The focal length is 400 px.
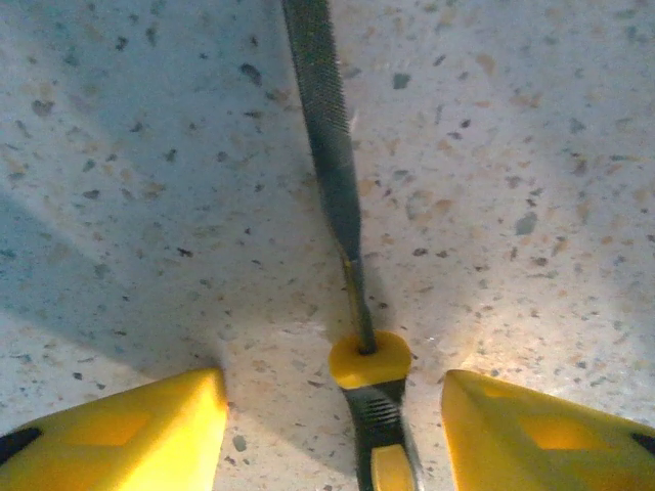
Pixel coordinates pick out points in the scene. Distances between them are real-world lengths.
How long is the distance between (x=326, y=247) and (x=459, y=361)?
0.044 metres

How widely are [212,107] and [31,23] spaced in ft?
0.097

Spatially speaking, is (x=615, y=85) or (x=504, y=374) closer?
(x=615, y=85)

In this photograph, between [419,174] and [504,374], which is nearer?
[419,174]

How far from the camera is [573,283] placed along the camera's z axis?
87 mm

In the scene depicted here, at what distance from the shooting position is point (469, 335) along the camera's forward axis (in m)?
0.091

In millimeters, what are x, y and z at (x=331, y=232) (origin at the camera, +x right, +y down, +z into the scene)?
(1, -2, 78)

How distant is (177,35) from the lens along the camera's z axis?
6.4cm

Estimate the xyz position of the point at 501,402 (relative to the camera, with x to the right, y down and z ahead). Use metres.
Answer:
(0.032, 0.029, 0.073)

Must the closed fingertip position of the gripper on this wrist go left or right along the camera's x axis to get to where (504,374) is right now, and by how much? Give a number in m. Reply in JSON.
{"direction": "right", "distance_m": 0.042}

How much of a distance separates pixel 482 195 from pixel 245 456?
0.282ft

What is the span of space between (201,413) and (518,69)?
0.086 m

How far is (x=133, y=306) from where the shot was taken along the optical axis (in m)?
0.083

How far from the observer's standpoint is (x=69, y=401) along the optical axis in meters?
0.092

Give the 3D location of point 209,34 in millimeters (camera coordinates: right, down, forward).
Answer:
(-19, -34, 64)

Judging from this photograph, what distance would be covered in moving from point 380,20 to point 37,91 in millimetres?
58

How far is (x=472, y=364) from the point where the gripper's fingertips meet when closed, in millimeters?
34

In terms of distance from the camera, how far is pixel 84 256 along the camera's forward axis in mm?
78

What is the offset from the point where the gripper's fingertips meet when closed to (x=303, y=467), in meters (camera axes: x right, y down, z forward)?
(-0.008, 0.025, 0.012)

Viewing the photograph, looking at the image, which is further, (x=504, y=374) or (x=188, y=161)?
(x=504, y=374)

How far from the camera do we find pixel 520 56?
68 millimetres

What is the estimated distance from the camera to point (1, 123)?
67 mm

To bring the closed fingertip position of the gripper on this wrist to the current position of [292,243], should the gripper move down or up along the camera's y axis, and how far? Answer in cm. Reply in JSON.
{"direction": "up", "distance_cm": 3.4}

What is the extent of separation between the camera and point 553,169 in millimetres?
76

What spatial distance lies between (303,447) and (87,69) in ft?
0.312
